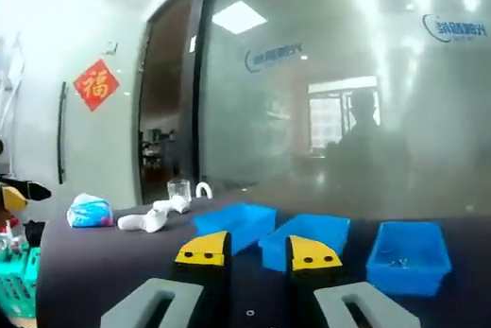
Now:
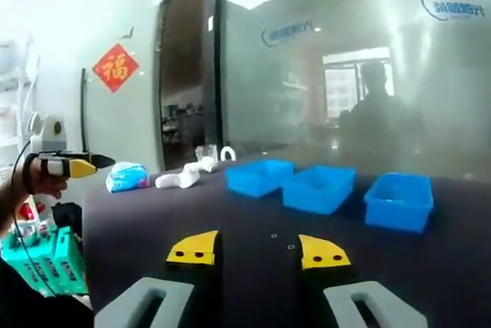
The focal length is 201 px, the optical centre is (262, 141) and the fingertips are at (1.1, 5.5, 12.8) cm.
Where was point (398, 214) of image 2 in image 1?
[408, 279]
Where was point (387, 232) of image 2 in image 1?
[393, 294]
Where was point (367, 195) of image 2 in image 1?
[370, 260]
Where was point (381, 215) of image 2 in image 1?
[387, 281]
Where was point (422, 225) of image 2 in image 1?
[435, 288]
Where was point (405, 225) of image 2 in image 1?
[415, 290]
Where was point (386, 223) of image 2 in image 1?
[393, 289]
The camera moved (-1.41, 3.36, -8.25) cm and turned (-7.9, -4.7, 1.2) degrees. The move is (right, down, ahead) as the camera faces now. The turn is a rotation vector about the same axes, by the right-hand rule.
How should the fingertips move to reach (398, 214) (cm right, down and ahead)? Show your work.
In image 1: (408, 279)
Lens distortion: too large to triangulate
Depth ≈ 24.3 cm
Right of the camera ≈ 21.0 cm
Down from the camera ≈ 11.3 cm
Offset = (right, down, depth) - fingertips = (21.0, 11.3, 24.3) - (1.1, 5.5, 12.8) = (19.9, 5.8, 11.5) cm
Between the fingers? no
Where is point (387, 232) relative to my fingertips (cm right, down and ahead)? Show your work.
In image 1: (393, 294)
Lens distortion: too large to triangulate
Depth ≈ 24.9 cm
Right of the camera ≈ 19.7 cm
Down from the camera ≈ 14.4 cm
Offset = (right, down, depth) - fingertips = (19.7, 14.4, 24.9) - (1.1, 5.5, 12.8) = (18.6, 8.9, 12.1) cm
Between the fingers? no
